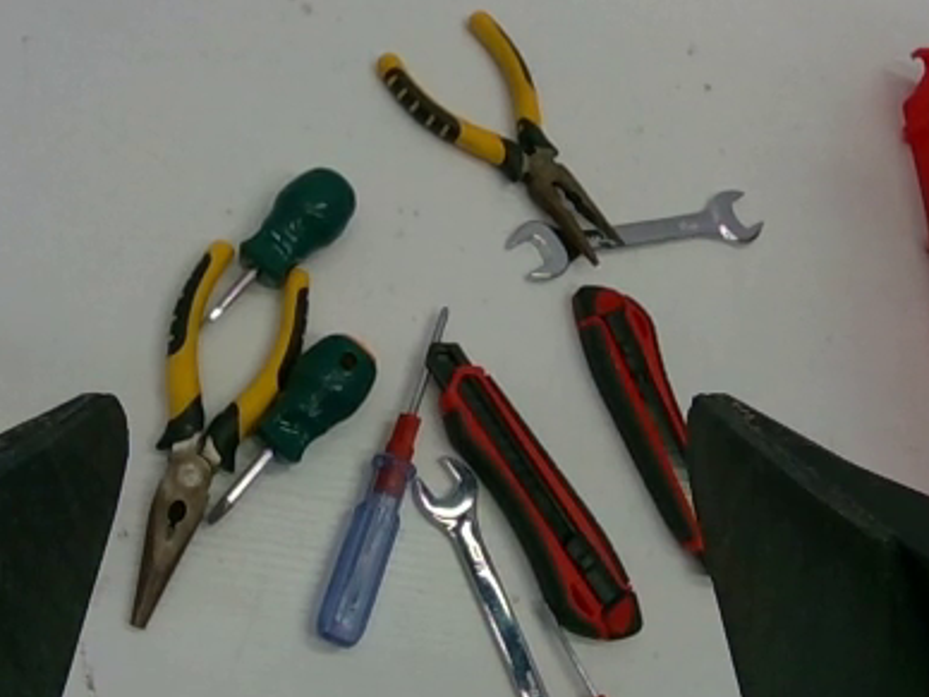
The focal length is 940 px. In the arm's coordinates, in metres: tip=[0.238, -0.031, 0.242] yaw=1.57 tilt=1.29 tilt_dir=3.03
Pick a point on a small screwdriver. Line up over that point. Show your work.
Small screwdriver: pixel (355, 578)
Spot straight below the gripper: (194, 580)
Gap right in the picture: about 0.062 m
Gap up in the picture: about 0.002 m
Picture right, in the arm's axes = (cos(yaw), sin(yaw)) = (cos(1.57), sin(1.57)) = (0.001, 1.000)
Picture up, in the arm's axes = (-sin(yaw), cos(yaw)) = (-1.000, 0.001)
Move = gap right * picture right + gap up * picture up = 0.062 * (0.001, 1.000) + 0.002 * (-1.000, 0.001) = (-0.002, 0.062) m
New position = tip + move = (0.238, -0.031) + (-0.002, 0.062) = (0.236, 0.031) m
Length of the move = sqrt((-0.002)^2 + 0.062^2) = 0.062 m
Lined up already (within 0.02 m)? 0.062 >= 0.02, so no
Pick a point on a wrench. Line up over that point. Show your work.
Wrench: pixel (451, 511)
Spot straight below the gripper: (194, 580)
Gap right in the picture: about 0.109 m
Gap up in the picture: about 0.034 m
Picture right, in the arm's axes = (cos(yaw), sin(yaw)) = (cos(1.57), sin(1.57)) = (0.001, 1.000)
Picture up, in the arm's axes = (-sin(yaw), cos(yaw)) = (-1.000, 0.001)
Move = gap right * picture right + gap up * picture up = 0.109 * (0.001, 1.000) + 0.034 * (-1.000, 0.001) = (-0.034, 0.109) m
New position = tip + move = (0.238, -0.031) + (-0.034, 0.109) = (0.204, 0.078) m
Length of the move = sqrt((-0.034)^2 + 0.109^2) = 0.114 m
Lined up already (within 0.02 m)? 0.114 >= 0.02, so no
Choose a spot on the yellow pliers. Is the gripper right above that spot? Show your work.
Yellow pliers: pixel (525, 159)
Spot straight below the gripper: (194, 580)
Gap right in the picture: about 0.150 m
Gap up in the picture: about 0.220 m
Picture right, in the arm's axes = (cos(yaw), sin(yaw)) = (cos(1.57), sin(1.57)) = (0.001, 1.000)
Picture up, in the arm's axes = (-sin(yaw), cos(yaw)) = (-1.000, 0.001)
Move = gap right * picture right + gap up * picture up = 0.150 * (0.001, 1.000) + 0.220 * (-1.000, 0.001) = (-0.220, 0.150) m
New position = tip + move = (0.238, -0.031) + (-0.220, 0.150) = (0.018, 0.119) m
Length of the move = sqrt((-0.220)^2 + 0.150^2) = 0.266 m
Lined up (within 0.02 m)? 0.266 >= 0.02, so no
